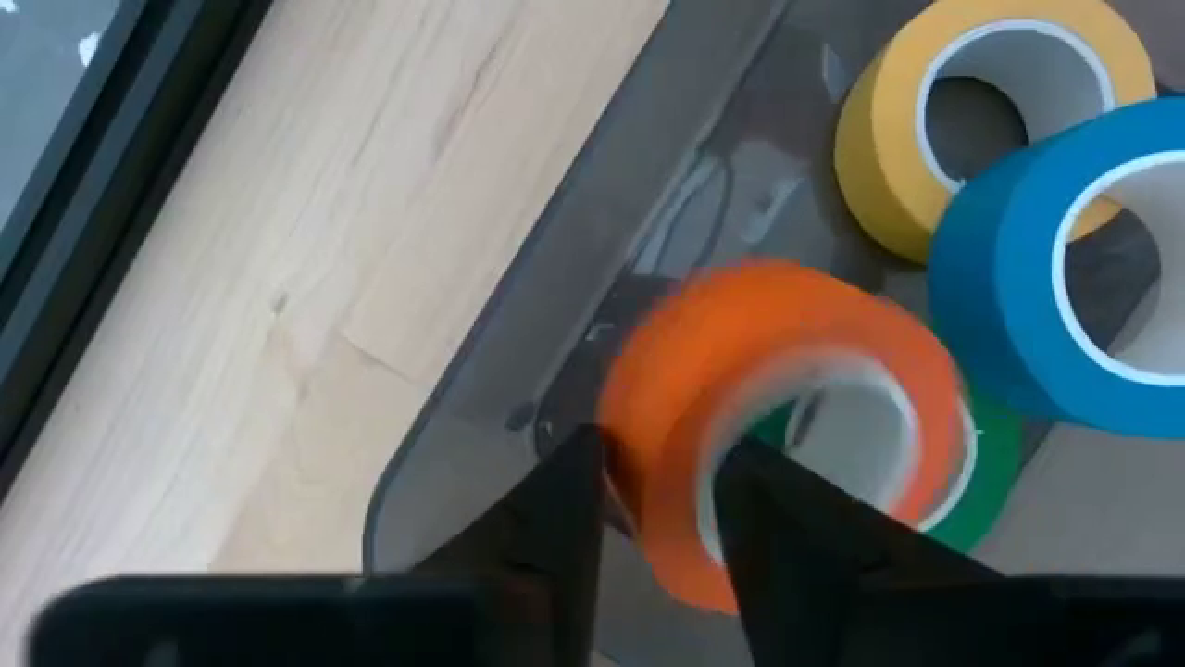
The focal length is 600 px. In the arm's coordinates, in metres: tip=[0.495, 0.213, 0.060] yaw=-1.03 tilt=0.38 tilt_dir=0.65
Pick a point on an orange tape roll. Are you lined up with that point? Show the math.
Orange tape roll: pixel (778, 371)
Going straight down, the gripper lands at: (652, 444)
Error right in the image ≈ 0.019 m
Error up in the image ≈ 0.014 m
Image right, in the arm's axes = (cos(yaw), sin(yaw)) = (cos(-1.03), sin(-1.03)) = (0.515, -0.857)
Image up, in the arm's axes = (-sin(yaw), cos(yaw)) = (0.857, 0.515)
Move = error right × image right + error up × image up = 0.019 × (0.515, -0.857) + 0.014 × (0.857, 0.515) = (0.022, -0.009) m
New position = tip + move = (0.495, 0.213) + (0.022, -0.009) = (0.517, 0.204) m
Length of the move = √(0.022² + (-0.009)²) = 0.024 m
Lined up (within 0.02 m)? 0.024 ≥ 0.02, so no
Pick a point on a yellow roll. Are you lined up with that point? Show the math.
Yellow roll: pixel (945, 112)
Going straight down, the gripper lands at: (652, 444)
Error right in the image ≈ 0.077 m
Error up in the image ≈ 0.078 m
Image right, in the arm's axes = (cos(yaw), sin(yaw)) = (cos(-1.03), sin(-1.03)) = (0.515, -0.857)
Image up, in the arm's axes = (-sin(yaw), cos(yaw)) = (0.857, 0.515)
Move = error right × image right + error up × image up = 0.077 × (0.515, -0.857) + 0.078 × (0.857, 0.515) = (0.107, -0.026) m
New position = tip + move = (0.495, 0.213) + (0.107, -0.026) = (0.602, 0.187) m
Length of the move = √(0.107² + (-0.026)²) = 0.110 m
Lined up (within 0.02 m)? 0.110 ≥ 0.02, so no
